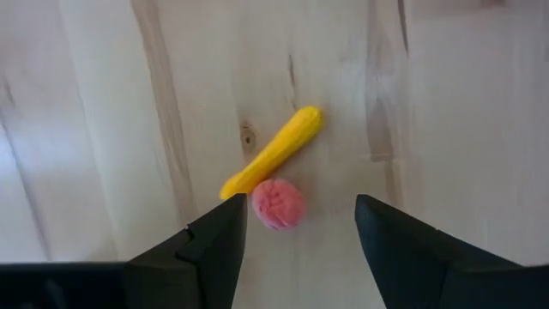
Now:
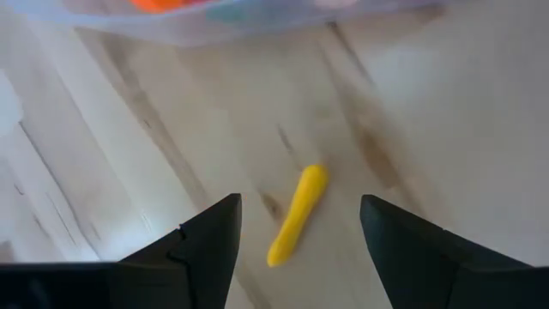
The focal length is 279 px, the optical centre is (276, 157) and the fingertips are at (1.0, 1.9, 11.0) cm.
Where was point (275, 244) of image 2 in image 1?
[235, 179]
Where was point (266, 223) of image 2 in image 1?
[235, 155]
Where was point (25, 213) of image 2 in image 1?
out of view
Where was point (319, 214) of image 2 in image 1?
[297, 159]
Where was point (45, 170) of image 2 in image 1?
out of view
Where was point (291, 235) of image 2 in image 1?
[256, 176]
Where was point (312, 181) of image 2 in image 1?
[301, 127]
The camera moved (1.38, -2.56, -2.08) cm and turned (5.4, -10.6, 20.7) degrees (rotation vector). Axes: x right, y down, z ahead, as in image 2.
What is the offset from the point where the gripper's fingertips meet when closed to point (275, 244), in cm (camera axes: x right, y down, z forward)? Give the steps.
Same point in image 1: (235, 179)
Lens distortion: small
Without the rotation = (235, 179) rotated by (-5.4, 10.6, -20.7) degrees = (301, 209)
Parallax in y = 209 - 244 = -35 px
Pixels from centre = 209 - 157 = 52 px
Depth = (focal length · move down - pixels from centre · move ahead) / parallax = (279 · (-2.56) - 52 · (-2.08)) / (-35) = (-714.24 - (-108.16)) / (-35) = -606.08 / (-35) = 17.3 cm
Right of the camera = (x - centre x) · depth / focal length = (275 - 276) · 17.3 / 279 = -0.1 cm
Down from the camera = (y - centre y) · depth / focal length = (244 - 157) · 17.3 / 279 = 5.4 cm
From the fingertips = (right, down, depth) - fingertips = (-0.1, 5.4, 17.3) - (1.0, 1.9, 11.0) = (-1.1, 3.5, 6.3) cm
Would the fingertips close on that exact spot? no
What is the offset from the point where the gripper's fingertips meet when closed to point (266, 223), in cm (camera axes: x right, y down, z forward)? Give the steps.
Same point in image 1: (235, 155)
Lens distortion: small
Without the rotation = (235, 155) rotated by (-5.4, 10.6, -20.7) degrees = (292, 186)
Parallax in y = 186 - 223 = -37 px
Pixels from centre = 186 - 157 = 29 px
Depth = (focal length · move down - pixels from centre · move ahead) / parallax = (279 · (-2.56) - 29 · (-2.08)) / (-37) = (-714.24 - (-60.32)) / (-37) = -653.92 / (-37) = 17.7 cm
Right of the camera = (x - centre x) · depth / focal length = (266 - 276) · 17.7 / 279 = -0.6 cm
Down from the camera = (y - centre y) · depth / focal length = (223 - 157) · 17.7 / 279 = 4.2 cm
From the fingertips = (right, down, depth) - fingertips = (-0.6, 4.2, 17.7) - (1.0, 1.9, 11.0) = (-1.6, 2.3, 6.7) cm
Would the fingertips close on that exact spot? no
